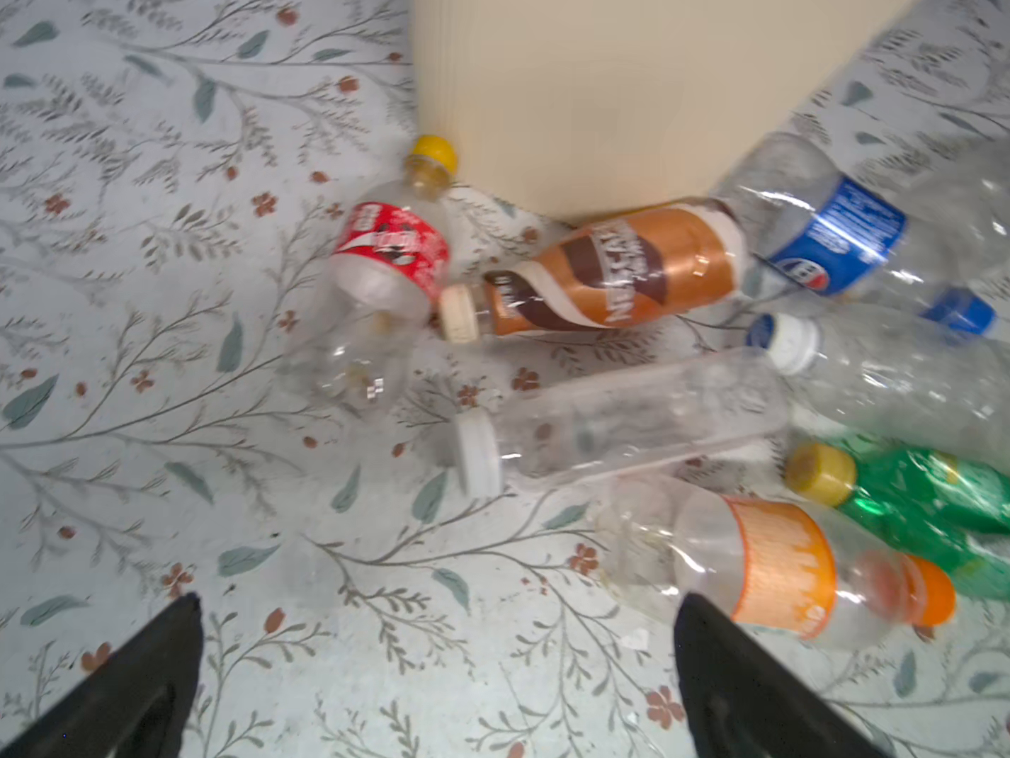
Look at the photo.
closest to cam between the orange-labelled bottle at [777, 566] and the green bottle at [993, 523]? Answer in JSON.
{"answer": "orange-labelled bottle"}
More than 3 centimeters wide: is that true of the brown-labelled bottle at [625, 268]? Answer in JSON.
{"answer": true}
The brown-labelled bottle at [625, 268] — real length in cm? Answer in JSON.
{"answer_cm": 16.5}
How far is the brown-labelled bottle at [625, 268] from where the picture was taken in cm? Answer in JSON.
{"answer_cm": 24.7}
